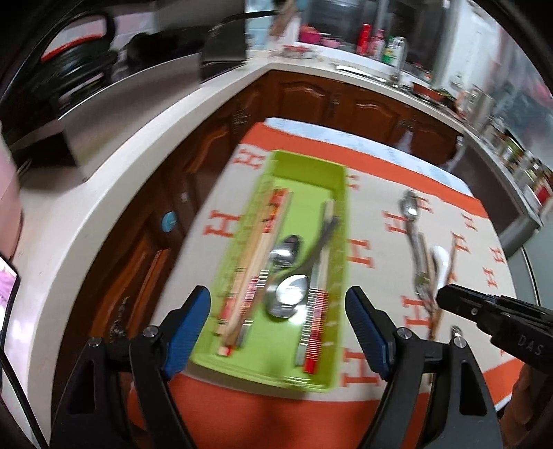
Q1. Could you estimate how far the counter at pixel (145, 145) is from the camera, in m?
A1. approx. 0.217m

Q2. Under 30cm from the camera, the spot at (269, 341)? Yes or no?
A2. yes

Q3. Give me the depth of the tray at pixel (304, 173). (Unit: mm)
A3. approx. 327mm

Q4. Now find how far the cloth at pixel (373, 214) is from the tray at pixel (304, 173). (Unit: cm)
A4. approx. 13.0cm

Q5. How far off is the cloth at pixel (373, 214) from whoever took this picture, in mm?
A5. approx. 315mm

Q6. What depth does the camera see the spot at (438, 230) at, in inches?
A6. approx. 12.4in

